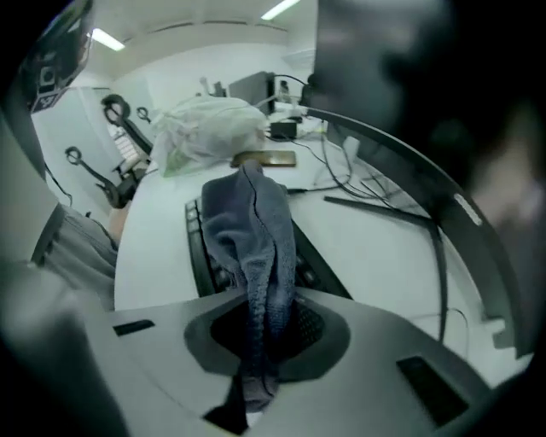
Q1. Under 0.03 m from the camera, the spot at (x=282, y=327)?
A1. No.

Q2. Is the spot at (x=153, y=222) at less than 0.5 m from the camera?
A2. Yes.

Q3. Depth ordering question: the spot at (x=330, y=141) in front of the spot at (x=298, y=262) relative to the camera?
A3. No.

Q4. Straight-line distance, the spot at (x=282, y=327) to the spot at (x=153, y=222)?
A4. Roughly 0.276 m.

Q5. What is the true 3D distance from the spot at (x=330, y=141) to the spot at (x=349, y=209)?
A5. Roughly 0.276 m.

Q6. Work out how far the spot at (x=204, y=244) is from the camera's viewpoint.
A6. Roughly 0.149 m.

